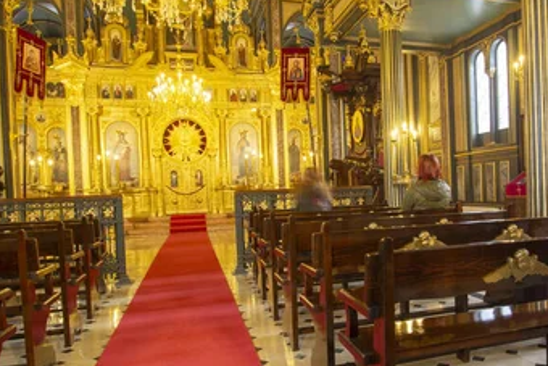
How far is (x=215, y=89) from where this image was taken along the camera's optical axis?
2204cm

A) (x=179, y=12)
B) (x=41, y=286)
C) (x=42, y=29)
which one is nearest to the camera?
(x=41, y=286)

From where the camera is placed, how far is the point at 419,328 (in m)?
2.66

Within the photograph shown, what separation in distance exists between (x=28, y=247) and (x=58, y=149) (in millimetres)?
18418

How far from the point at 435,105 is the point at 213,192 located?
1046 cm

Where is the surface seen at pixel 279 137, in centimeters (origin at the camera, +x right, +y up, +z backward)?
(37, 202, -2201)

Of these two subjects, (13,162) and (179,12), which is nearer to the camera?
(179,12)

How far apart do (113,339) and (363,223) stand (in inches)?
110

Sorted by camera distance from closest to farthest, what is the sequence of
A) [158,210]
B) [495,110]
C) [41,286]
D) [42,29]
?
1. [41,286]
2. [495,110]
3. [158,210]
4. [42,29]

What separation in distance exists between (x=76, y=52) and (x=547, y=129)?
64.5 ft

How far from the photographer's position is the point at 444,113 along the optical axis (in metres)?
15.1

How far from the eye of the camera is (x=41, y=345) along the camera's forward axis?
4.37 m

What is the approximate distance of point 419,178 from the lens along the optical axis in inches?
229

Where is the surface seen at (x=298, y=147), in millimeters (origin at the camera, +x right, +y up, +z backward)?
(1241, 1597, -22049)

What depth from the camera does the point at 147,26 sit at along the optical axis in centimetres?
2187

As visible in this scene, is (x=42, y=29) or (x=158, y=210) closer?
(x=158, y=210)

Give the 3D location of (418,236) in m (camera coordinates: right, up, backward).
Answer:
(1.10, -0.41, -3.52)

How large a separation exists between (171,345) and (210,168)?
17.3m

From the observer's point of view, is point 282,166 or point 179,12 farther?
point 282,166

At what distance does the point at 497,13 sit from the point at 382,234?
35.3ft

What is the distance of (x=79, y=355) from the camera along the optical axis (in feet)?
15.5

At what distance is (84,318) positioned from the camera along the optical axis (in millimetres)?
6071

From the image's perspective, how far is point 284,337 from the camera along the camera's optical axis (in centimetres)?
480
